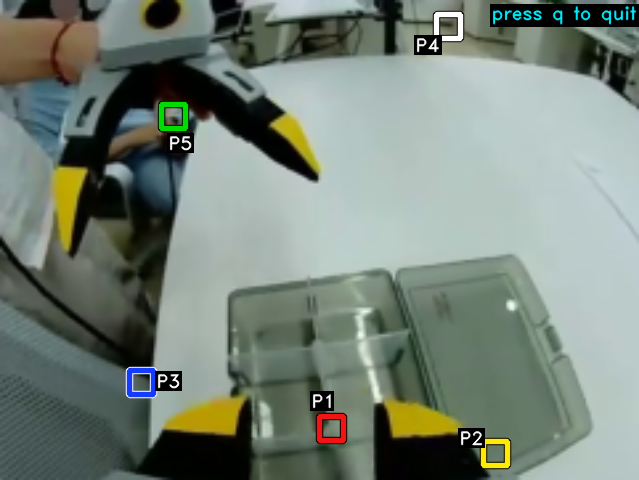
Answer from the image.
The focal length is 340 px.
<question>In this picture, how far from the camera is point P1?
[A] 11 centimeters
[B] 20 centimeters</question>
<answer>[B] 20 centimeters</answer>
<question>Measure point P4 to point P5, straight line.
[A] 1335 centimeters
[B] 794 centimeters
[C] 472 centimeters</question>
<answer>[C] 472 centimeters</answer>
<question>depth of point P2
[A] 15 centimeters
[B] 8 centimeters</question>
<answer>[A] 15 centimeters</answer>
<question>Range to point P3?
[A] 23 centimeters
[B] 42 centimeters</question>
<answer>[A] 23 centimeters</answer>
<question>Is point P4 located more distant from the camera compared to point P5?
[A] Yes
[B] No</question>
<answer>[A] Yes</answer>
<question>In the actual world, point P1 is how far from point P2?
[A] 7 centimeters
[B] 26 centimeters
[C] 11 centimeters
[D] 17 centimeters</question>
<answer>[C] 11 centimeters</answer>
